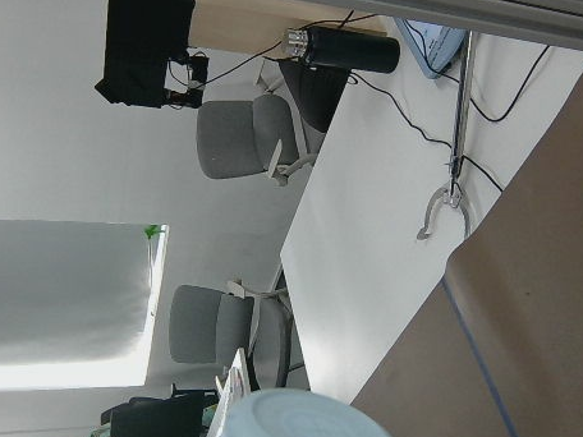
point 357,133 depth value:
51.8 inches.
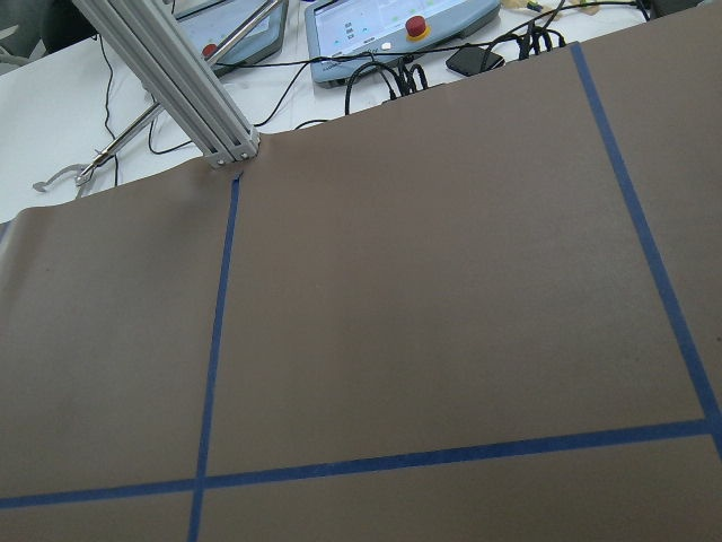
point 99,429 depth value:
20.2 inches.
